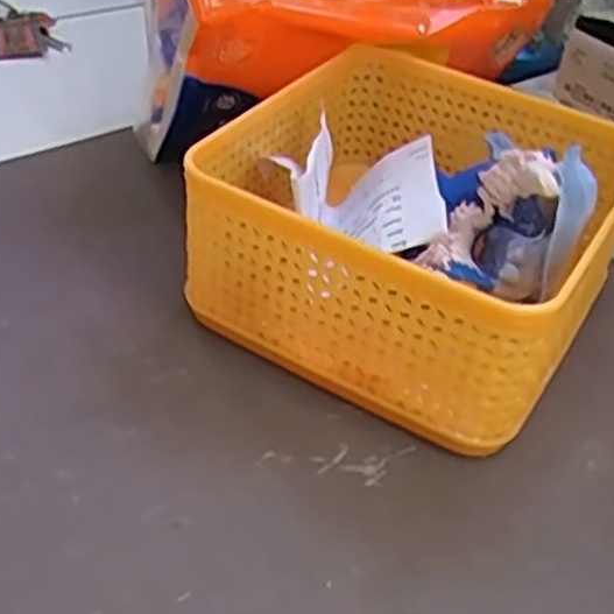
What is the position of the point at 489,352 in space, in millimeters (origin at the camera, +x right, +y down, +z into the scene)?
(52, 13, 242)

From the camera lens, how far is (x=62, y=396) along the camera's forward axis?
0.901 ft

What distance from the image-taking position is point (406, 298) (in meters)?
0.25

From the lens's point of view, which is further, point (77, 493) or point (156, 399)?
point (156, 399)

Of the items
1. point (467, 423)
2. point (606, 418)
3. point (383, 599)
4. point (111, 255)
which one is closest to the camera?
point (383, 599)

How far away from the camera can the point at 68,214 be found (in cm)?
36.2

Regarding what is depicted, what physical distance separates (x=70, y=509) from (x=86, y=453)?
20 millimetres

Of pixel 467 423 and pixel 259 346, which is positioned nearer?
pixel 467 423

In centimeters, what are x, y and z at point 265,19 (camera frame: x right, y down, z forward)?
(-1.6, -10.9, 31.8)

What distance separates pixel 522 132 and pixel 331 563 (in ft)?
0.61

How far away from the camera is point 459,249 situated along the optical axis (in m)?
0.30

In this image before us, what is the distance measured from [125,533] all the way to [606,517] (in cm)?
14.3

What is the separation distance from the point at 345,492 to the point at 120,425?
0.242ft

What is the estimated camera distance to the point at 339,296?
26.1 centimetres

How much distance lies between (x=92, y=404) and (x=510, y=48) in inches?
9.54

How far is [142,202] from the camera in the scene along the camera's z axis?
36.6 cm

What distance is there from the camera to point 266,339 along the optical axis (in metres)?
0.29

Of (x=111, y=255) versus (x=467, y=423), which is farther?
(x=111, y=255)

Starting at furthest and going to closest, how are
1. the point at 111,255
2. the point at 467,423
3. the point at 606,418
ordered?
1. the point at 111,255
2. the point at 606,418
3. the point at 467,423

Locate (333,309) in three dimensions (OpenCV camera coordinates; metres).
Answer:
(0.008, 0.001, 0.266)

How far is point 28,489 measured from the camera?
0.25 metres

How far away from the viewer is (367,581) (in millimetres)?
235

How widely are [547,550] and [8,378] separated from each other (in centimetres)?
17.8
